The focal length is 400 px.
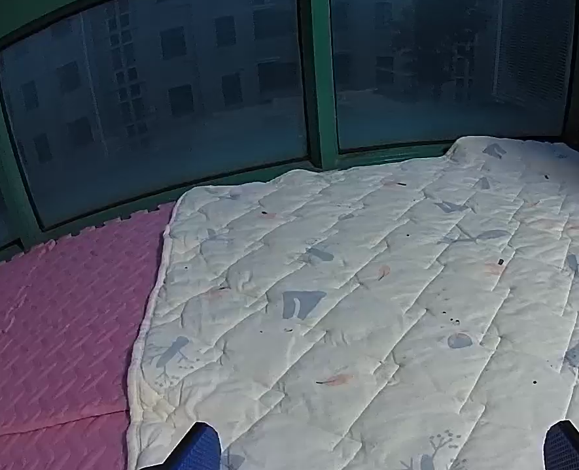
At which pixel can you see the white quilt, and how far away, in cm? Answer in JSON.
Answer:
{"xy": [413, 313], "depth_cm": 36.1}

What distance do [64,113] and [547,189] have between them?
85.3 cm

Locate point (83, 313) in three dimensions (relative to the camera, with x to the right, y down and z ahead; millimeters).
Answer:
(-264, 83, 456)

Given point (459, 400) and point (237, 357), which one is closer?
point (459, 400)

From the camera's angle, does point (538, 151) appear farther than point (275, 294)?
Yes

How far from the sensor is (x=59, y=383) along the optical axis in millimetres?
348

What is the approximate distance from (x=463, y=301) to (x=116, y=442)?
34.6 centimetres

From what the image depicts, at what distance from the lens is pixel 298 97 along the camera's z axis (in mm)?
705

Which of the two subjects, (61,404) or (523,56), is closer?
(61,404)

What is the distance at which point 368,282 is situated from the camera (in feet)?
1.360

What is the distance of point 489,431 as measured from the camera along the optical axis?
0.234 meters

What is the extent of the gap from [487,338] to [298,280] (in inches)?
8.18

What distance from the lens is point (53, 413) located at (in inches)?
12.33

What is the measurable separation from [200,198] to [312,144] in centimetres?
22.5

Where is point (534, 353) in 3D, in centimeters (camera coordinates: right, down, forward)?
(20.7, 9.7, 28.7)

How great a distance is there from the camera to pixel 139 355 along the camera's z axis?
338 mm

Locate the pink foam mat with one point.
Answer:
(27, 339)

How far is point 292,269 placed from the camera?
1.498 ft

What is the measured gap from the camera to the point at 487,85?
0.731 meters
